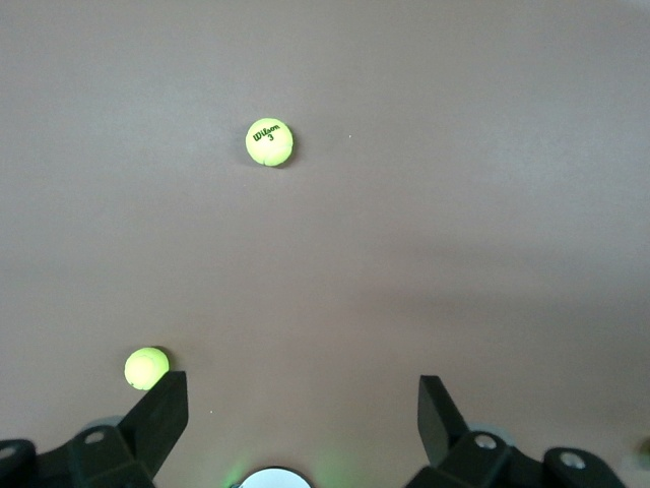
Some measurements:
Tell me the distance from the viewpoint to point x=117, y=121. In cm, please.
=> 61.3 centimetres
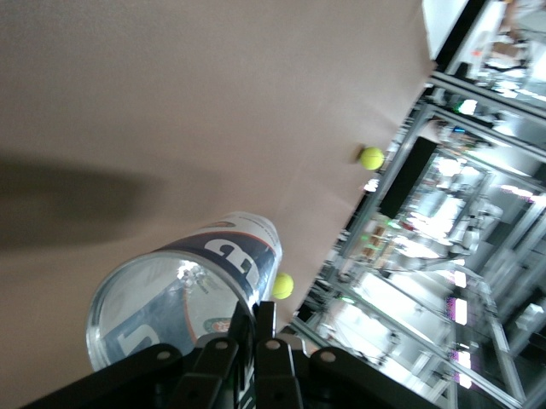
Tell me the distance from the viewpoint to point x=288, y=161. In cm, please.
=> 58.7 centimetres
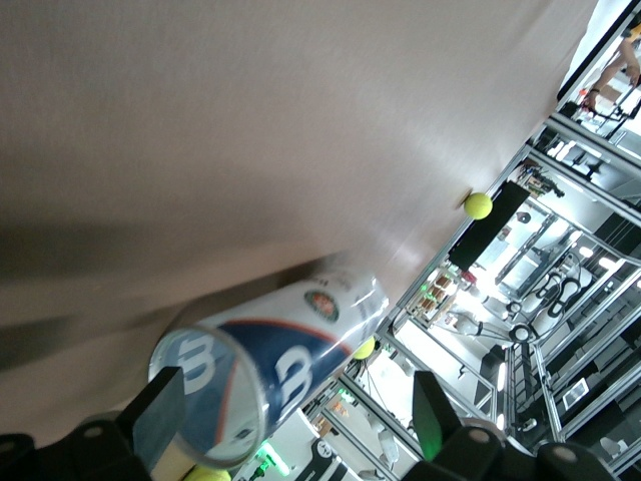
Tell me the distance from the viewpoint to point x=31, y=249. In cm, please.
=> 10.9 centimetres
